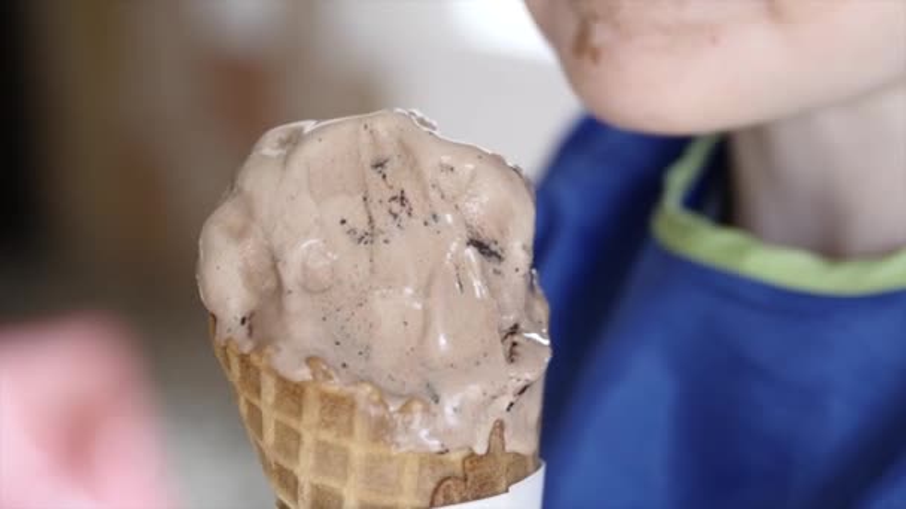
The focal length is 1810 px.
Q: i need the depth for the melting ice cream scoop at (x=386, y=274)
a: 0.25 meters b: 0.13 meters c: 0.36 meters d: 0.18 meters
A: c
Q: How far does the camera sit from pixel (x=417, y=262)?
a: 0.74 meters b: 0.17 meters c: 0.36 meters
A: c
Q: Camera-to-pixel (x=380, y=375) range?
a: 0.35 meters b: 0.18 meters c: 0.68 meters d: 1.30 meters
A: a
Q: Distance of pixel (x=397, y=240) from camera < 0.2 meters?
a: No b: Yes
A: a
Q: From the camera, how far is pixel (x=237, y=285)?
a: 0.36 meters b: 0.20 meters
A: a
